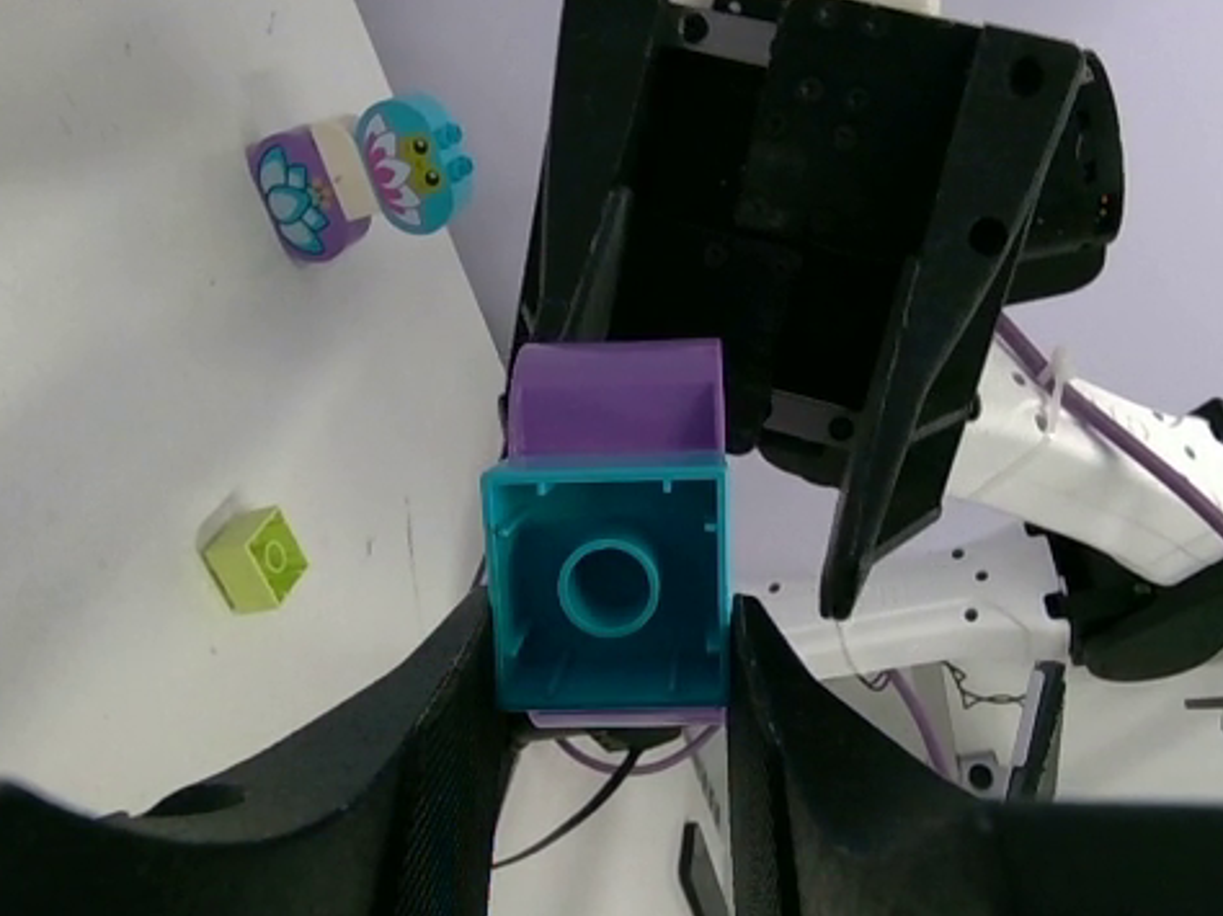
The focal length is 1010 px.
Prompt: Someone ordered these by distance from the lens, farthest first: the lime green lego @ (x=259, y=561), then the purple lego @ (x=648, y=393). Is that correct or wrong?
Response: Correct.

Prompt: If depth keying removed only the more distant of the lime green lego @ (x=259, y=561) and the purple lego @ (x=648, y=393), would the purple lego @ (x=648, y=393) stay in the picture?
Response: Yes.

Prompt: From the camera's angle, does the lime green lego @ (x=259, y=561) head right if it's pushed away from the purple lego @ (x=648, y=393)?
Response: No.

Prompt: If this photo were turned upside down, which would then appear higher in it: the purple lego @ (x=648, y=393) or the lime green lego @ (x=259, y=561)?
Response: The lime green lego.

